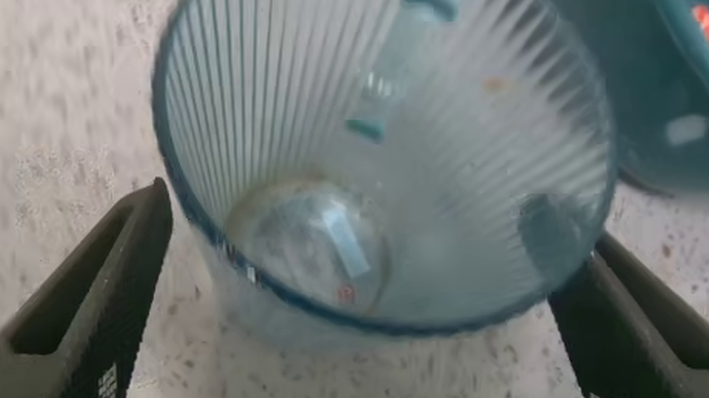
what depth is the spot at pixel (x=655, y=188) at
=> approx. 22.7cm
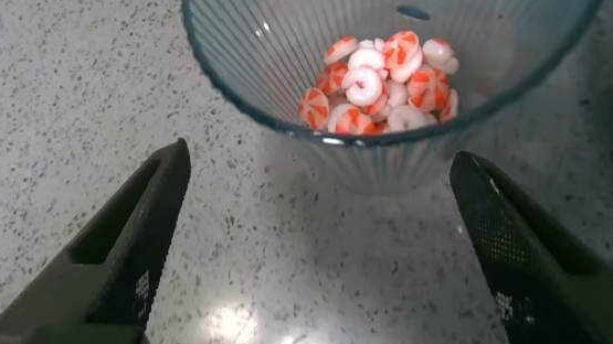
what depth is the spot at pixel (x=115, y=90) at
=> approx. 21.3cm
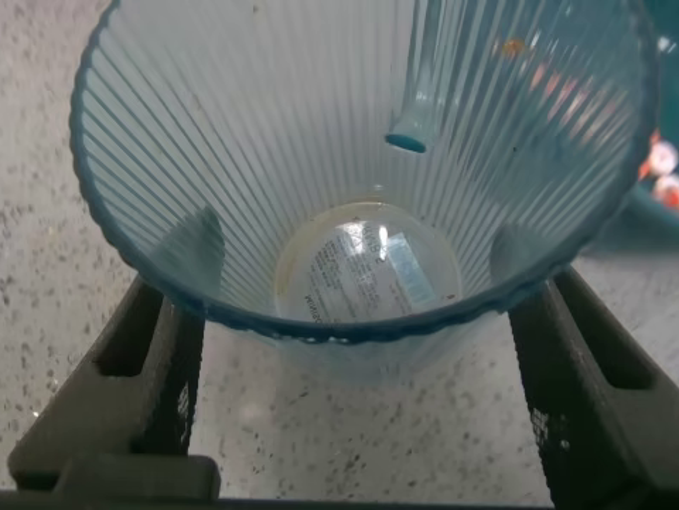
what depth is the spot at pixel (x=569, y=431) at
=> approx. 8.5cm
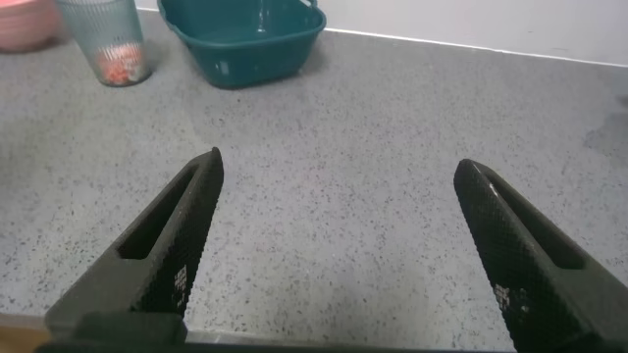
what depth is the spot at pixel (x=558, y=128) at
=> approx. 45.2cm
